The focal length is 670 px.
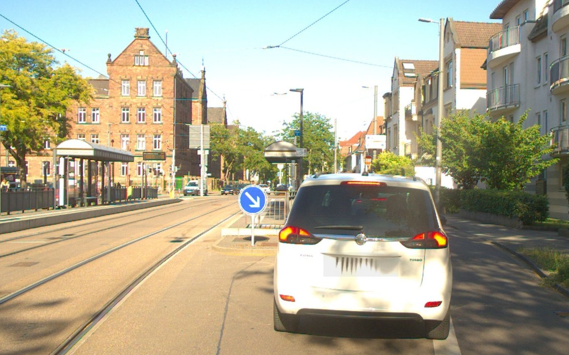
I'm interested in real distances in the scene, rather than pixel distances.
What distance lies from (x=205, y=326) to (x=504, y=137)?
909 inches

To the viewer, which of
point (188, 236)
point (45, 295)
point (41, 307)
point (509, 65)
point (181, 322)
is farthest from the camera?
point (509, 65)

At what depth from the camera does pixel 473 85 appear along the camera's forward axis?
4905cm

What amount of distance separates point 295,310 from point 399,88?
62.6 meters

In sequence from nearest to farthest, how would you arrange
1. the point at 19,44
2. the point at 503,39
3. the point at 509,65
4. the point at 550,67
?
1. the point at 550,67
2. the point at 509,65
3. the point at 503,39
4. the point at 19,44

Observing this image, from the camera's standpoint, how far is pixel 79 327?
731 centimetres

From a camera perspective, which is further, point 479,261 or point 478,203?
point 478,203

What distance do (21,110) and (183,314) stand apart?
49288 millimetres

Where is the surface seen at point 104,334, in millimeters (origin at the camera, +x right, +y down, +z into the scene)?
(-1841, 1539, 6980)

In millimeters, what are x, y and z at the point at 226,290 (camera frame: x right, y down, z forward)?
(-826, 1542, 9658)

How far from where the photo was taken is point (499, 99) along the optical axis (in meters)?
38.0

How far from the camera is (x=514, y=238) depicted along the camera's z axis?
18978mm

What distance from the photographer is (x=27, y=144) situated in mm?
53529

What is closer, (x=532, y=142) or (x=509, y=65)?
(x=532, y=142)

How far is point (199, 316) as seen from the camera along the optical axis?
25.5 ft

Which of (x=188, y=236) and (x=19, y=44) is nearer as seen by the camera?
(x=188, y=236)

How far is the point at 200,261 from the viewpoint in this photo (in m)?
13.2

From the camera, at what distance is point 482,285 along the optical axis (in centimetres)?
1054

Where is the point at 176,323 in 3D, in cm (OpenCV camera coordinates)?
(-118, 153, 743)

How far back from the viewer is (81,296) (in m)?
9.33

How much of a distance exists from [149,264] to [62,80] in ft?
156

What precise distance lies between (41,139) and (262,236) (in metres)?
41.4

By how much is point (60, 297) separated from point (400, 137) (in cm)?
5930
